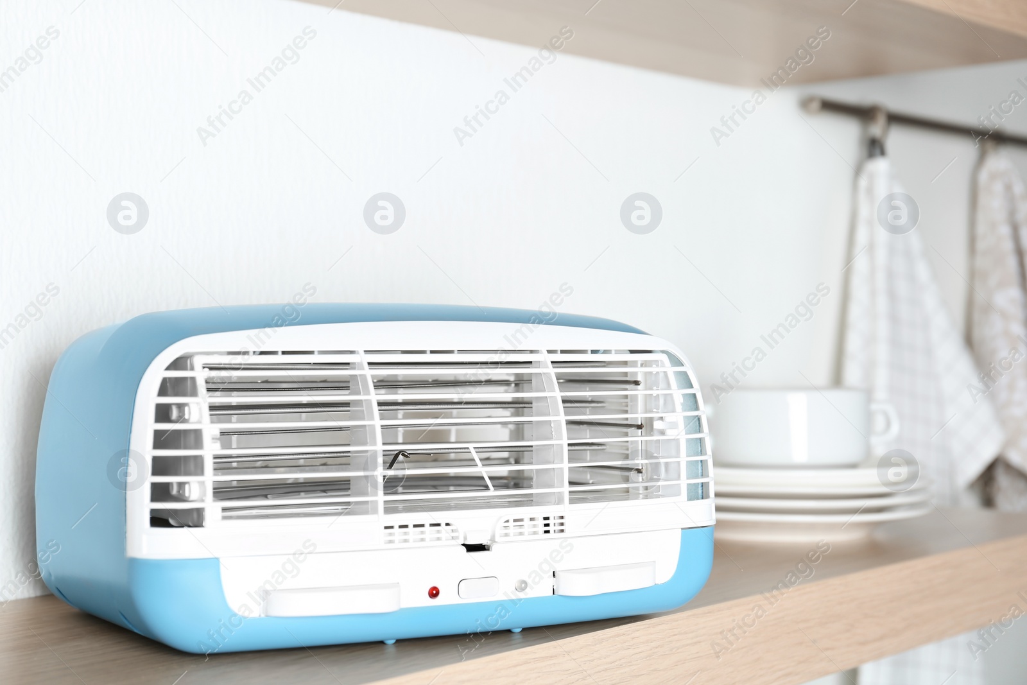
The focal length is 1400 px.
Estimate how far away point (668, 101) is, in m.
1.182
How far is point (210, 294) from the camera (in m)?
0.923
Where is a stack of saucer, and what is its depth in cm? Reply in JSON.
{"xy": [809, 467], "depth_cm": 104.7}
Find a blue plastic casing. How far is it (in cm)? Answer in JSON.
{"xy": [195, 585], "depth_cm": 68.2}
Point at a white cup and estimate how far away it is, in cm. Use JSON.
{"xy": [798, 428], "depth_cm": 104.1}
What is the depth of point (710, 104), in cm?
122.0
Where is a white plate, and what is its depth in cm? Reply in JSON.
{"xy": [806, 524], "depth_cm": 102.5}
